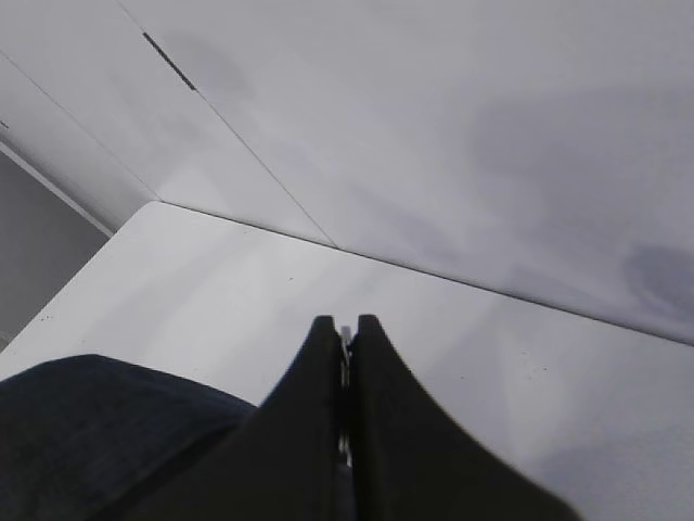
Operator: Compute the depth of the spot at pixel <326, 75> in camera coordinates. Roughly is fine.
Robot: 25 cm.
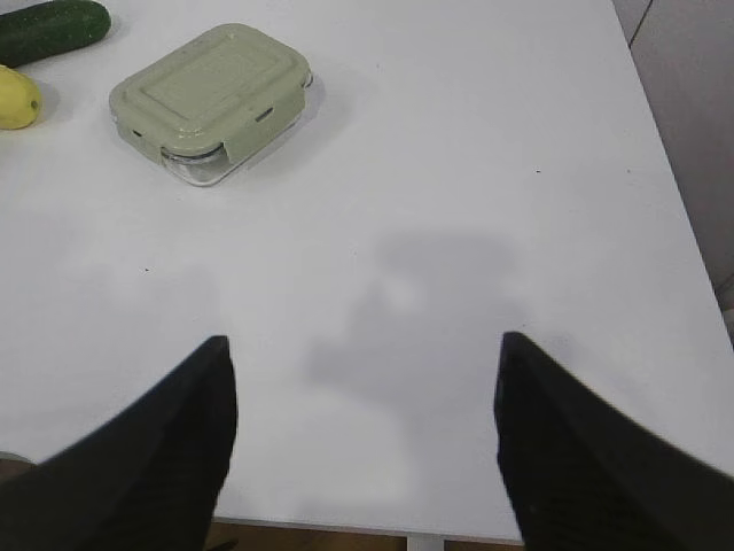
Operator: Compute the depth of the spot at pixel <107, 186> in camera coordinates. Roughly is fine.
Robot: 44 cm.
